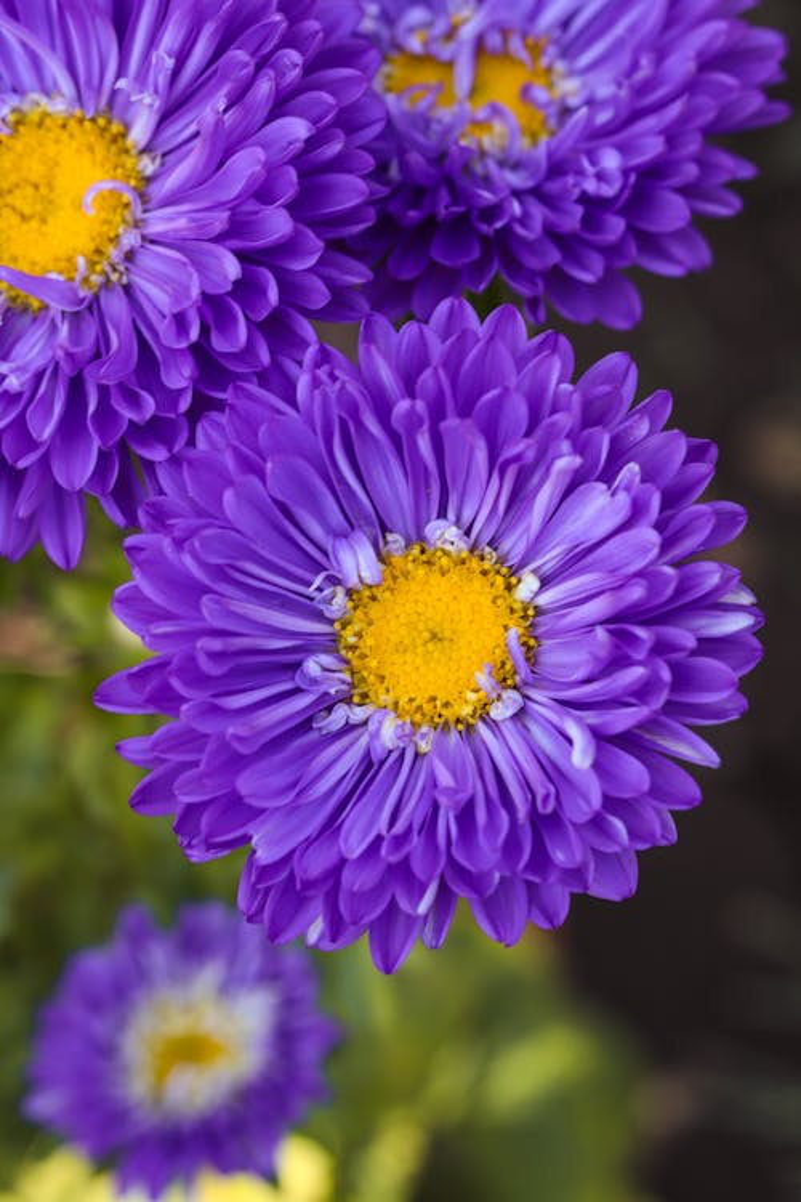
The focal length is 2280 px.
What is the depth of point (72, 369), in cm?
23.4
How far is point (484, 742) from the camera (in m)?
0.238
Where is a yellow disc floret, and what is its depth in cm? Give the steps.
Location: (434, 637)
Edge pixels: (353, 685), (518, 584)
Size in pixels = √((518 - 353)² + (685 - 584)²) = 193 px
Physical size ≈ 2.0 cm
Distance from the camera = focal length · physical size / size in pixels = 2280 · 2.0 / 193 = 23.6 cm
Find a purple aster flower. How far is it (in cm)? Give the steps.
Location: (434, 633)
Edge pixels: (209, 855), (665, 393)
Size in pixels = √((665 - 209)² + (855 - 393)²) = 649 px
Physical size ≈ 6.4 cm
Distance from the camera = focal length · physical size / size in pixels = 2280 · 6.4 / 649 = 22.5 cm
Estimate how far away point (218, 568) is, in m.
0.225
